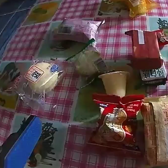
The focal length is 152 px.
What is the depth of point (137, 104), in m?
0.18
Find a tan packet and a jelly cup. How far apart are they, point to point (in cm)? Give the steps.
Tan packet: pixel (157, 131), depth: about 16.6 cm
Jelly cup: pixel (115, 82), depth: about 21.7 cm
Offset across the image: about 7.4 cm
Depth offset = 21.7 - 16.6 = 5.1 cm
Distance = sqrt(offset across the image^2 + depth offset^2) = sqrt(7.4^2 + 5.1^2) = 9.0 cm
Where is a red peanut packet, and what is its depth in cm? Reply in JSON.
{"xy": [117, 123], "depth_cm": 18.2}
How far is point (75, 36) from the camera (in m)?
0.30
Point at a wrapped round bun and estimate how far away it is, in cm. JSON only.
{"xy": [42, 76], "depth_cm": 23.8}
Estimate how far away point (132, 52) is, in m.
0.21
